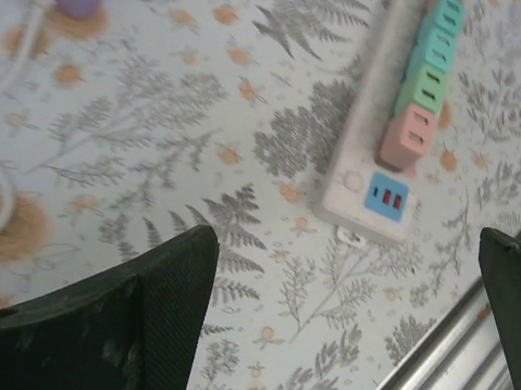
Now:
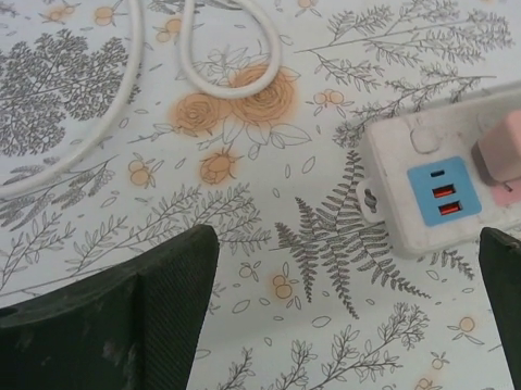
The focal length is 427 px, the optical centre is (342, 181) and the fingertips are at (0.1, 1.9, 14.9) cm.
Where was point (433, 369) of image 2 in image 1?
[254, 378]
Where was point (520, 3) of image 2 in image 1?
[222, 56]
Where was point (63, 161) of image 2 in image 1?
out of view
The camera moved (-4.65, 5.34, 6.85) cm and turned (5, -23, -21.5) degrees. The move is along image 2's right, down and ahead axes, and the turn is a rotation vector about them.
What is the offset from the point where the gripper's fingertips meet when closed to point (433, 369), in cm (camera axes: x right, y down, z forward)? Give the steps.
Match in image 1: (254, 378)
Lens distortion: small
With the camera's turn undone = (254, 378) rotated by (-5, 23, 21.5) degrees = (349, 402)
Parallax in x = 349 - 433 = -84 px
Pixels from centre = 349 - 342 = 7 px
Depth = (focal length * move right - pixels from centre * move ahead) / parallax = (427 * (-4.65) - 7 * 6.85) / (-84) = (-1985.55 - 47.95) / (-84) = -2033.5 / (-84) = 24.2 cm
Right of the camera = (x - centre x) * depth / focal length = (433 - 342) * 24.2 / 427 = 5.2 cm
Down from the camera = (y - centre y) * depth / focal length = (369 - 181) * 24.2 / 427 = 10.7 cm
From the fingertips = (right, down, depth) - fingertips = (5.2, 10.7, 24.2) - (0.1, 1.9, 14.9) = (5.1, 8.8, 9.3) cm
If I closed now, would that point be between the fingertips? no
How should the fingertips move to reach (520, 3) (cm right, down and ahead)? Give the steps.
Match in image 1: (222, 56)
Lens distortion: small
With the camera's turn undone = (222, 56) rotated by (-5, 23, 21.5) degrees = (439, 94)
Parallax in y = 94 - 3 = 91 px
Pixels from centre = 94 - 181 = -87 px
Depth = (focal length * move down - pixels from centre * move ahead) / parallax = (427 * 5.34 - (-87) * 6.85) / 91 = (2280.18 - (-595.95)) / 91 = 2876.13 / 91 = 31.6 cm
Right of the camera ~ 13.3 cm
Down from the camera ~ -13.3 cm
From the fingertips = (right, down, depth) - fingertips = (13.3, -13.3, 31.6) - (0.1, 1.9, 14.9) = (13.2, -15.2, 16.7) cm
If I closed now, would that point be between the fingertips? no
